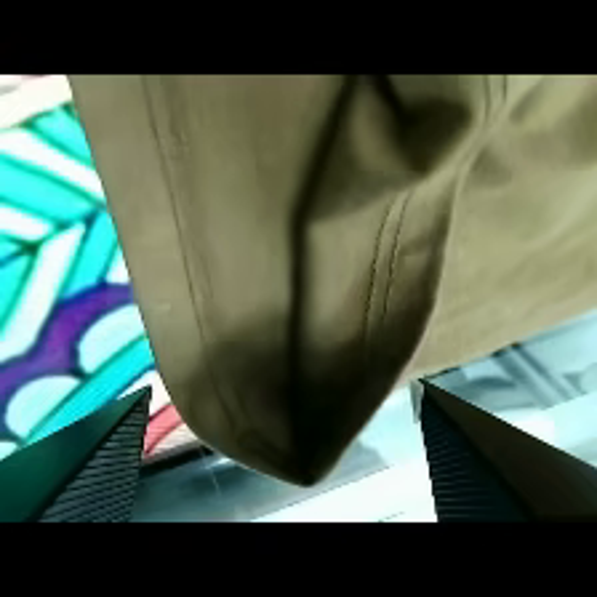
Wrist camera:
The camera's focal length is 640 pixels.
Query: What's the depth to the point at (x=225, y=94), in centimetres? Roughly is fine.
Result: roughly 15 centimetres
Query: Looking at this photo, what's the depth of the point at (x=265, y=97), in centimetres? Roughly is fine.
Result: roughly 15 centimetres
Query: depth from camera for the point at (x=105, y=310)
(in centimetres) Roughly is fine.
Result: roughly 18 centimetres
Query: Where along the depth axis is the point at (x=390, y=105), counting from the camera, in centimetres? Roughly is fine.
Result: roughly 17 centimetres
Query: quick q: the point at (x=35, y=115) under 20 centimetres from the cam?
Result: yes
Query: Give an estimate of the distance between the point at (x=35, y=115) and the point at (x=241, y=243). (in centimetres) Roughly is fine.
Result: roughly 6 centimetres
